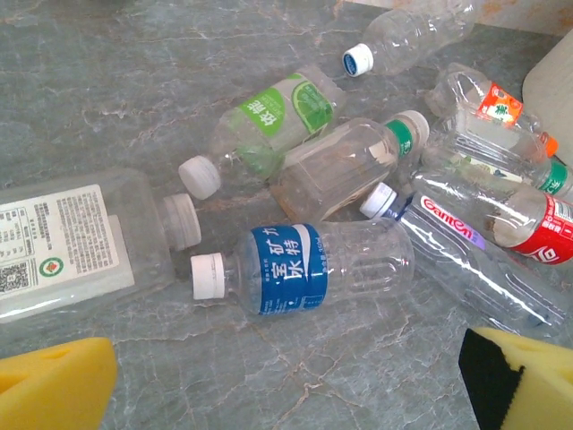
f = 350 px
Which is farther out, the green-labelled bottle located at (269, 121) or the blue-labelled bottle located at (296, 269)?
the green-labelled bottle
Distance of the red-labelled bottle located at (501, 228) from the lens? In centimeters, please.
~32.8 cm
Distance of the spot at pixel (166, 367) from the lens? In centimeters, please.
~24.5 cm
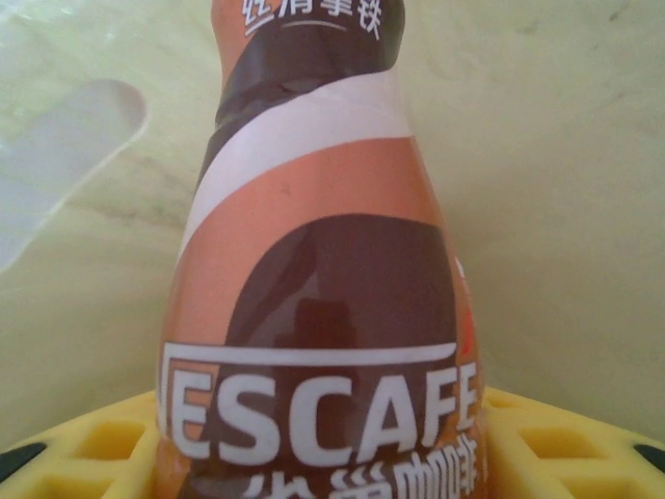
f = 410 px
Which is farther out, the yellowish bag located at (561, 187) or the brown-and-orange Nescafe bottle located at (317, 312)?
the yellowish bag
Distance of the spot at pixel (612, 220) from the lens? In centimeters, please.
~14.4 cm
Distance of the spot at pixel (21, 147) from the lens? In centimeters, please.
~13.5 cm
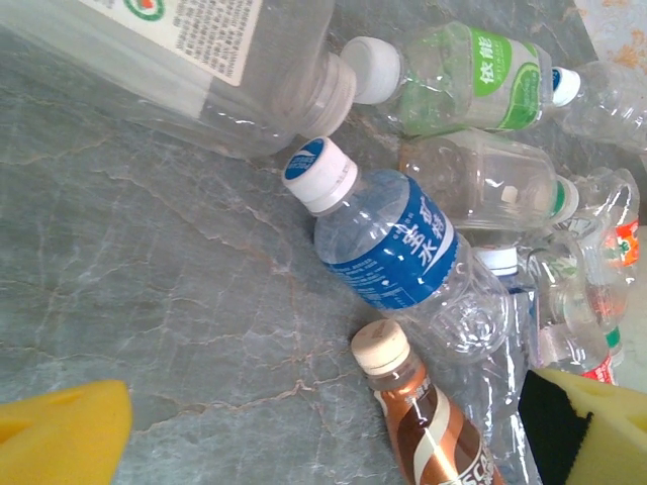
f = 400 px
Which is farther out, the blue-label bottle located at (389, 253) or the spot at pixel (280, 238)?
the spot at pixel (280, 238)
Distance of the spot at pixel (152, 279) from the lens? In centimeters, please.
~17.7 cm
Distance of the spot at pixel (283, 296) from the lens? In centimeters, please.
~21.7 cm
